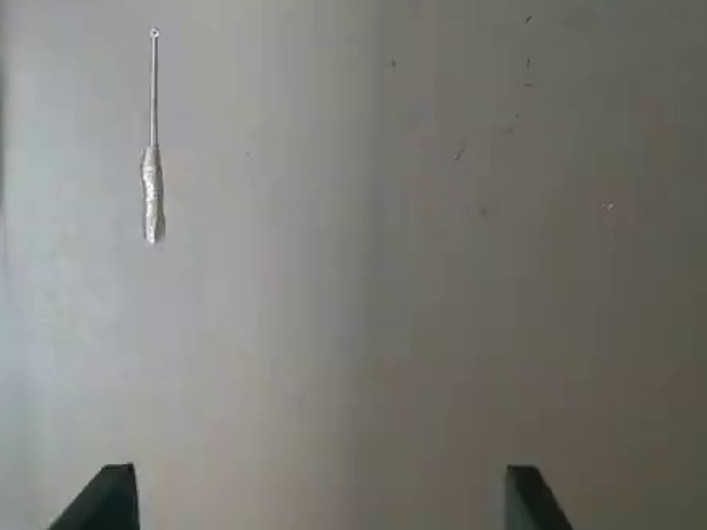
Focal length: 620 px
**Let me know the depth of the spot at pixel (526, 129).**
about 21.7 in

**Would you say the spot at pixel (338, 503) lies more than 36 in from where the camera is?**
no

**how far away is the spot at pixel (102, 20) from the camera in this shot**
about 21.9 in

